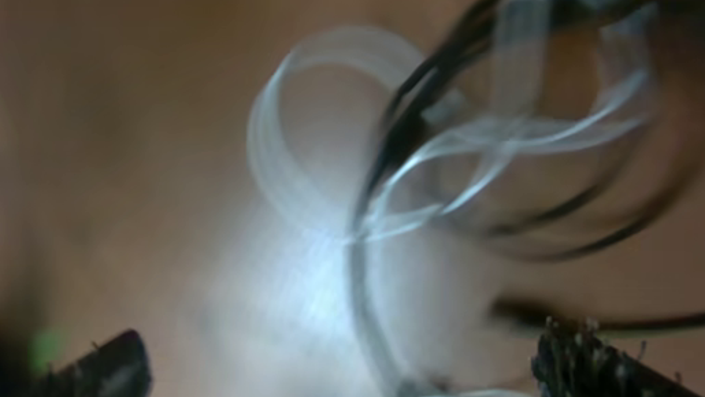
Query: What distance separates point (x=301, y=393) from point (x=267, y=284) (mm)?
Result: 78 mm
Query: What's the as-the-crow-flies distance from point (x=370, y=108) to point (x=353, y=70) (mm)?
Result: 21 mm
Query: Estimate the distance from the camera to point (x=353, y=70). Use mm.
Result: 228 mm
Query: Checking: how far is point (x=319, y=388) from point (x=685, y=39) (mm)?
Result: 259 mm
Query: More than 490 mm between the camera and point (x=301, y=393)? (yes/no)
Result: no
Query: Let me know the depth of point (x=319, y=388). Use mm.
Result: 280 mm
Query: Which of these is closer to the viewer: point (x=620, y=129) or point (x=267, y=284)?
Result: point (x=620, y=129)
Query: Depth to point (x=370, y=108), please. Use mm.
Result: 230 mm
